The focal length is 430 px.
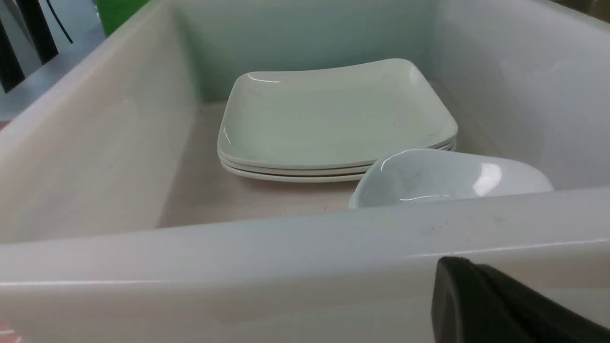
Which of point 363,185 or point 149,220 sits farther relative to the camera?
point 149,220

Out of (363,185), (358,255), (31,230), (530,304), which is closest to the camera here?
(530,304)

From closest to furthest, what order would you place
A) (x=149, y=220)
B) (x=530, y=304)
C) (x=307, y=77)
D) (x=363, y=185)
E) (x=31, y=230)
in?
(x=530, y=304) < (x=31, y=230) < (x=363, y=185) < (x=149, y=220) < (x=307, y=77)

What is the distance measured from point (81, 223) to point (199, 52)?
0.357 m

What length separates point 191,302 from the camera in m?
0.145

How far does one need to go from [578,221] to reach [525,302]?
71 mm

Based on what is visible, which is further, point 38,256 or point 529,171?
point 529,171

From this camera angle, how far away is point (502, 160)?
0.306 meters

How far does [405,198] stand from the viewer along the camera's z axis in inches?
12.33

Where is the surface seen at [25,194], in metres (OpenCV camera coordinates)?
(-0.148, 0.012, 0.231)

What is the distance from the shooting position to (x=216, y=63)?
0.589 metres

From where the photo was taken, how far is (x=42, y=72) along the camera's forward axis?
79.4 centimetres

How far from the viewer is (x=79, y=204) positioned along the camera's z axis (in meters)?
0.278

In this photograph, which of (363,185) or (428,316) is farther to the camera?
(363,185)

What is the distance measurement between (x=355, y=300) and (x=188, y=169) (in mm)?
341

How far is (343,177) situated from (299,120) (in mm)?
120

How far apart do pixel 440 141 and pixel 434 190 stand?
9.0 cm

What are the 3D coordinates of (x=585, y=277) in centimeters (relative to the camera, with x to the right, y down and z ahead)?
(9.4, 3.6, 14.4)

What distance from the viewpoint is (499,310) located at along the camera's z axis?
88 mm

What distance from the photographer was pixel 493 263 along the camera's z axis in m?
0.139

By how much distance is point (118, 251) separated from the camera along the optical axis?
0.152m

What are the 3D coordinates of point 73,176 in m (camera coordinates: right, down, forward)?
(-0.146, 0.003, 0.276)

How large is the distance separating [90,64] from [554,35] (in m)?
0.361
